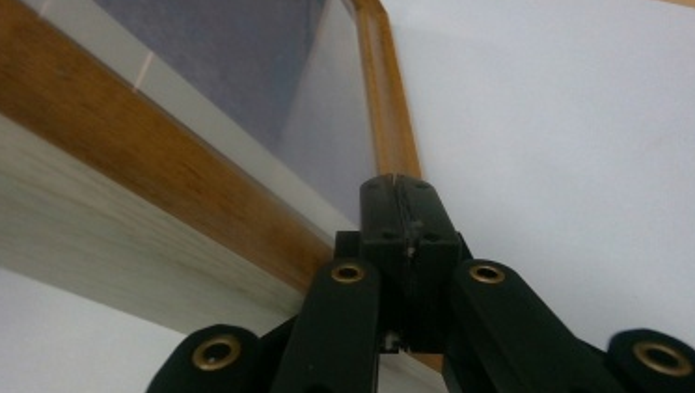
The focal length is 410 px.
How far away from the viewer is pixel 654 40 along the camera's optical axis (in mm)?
236

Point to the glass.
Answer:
(239, 60)

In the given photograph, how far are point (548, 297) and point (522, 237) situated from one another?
1.08 inches

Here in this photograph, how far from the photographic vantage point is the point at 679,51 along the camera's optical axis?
0.743ft

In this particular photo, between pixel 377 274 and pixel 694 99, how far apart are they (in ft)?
0.73

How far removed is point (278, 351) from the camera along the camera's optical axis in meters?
0.07

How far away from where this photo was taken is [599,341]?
5.46 inches

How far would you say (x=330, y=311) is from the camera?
0.06 m

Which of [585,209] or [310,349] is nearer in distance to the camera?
[310,349]

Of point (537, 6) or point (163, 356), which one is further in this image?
point (537, 6)

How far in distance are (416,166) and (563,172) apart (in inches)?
2.69

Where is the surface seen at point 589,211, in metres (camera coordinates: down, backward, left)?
(0.006, -0.172, -0.104)

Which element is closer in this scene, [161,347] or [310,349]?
[310,349]

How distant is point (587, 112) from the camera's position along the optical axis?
0.21 meters

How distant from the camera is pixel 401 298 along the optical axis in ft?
0.27

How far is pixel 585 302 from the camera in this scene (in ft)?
0.49

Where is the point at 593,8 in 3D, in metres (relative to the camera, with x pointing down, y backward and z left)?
(-0.127, -0.267, -0.166)

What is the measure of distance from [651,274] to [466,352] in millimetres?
123
